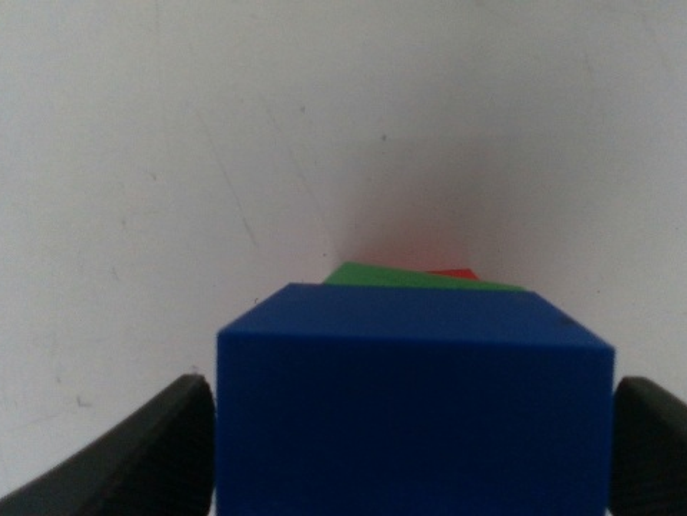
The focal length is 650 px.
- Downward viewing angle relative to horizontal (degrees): 85
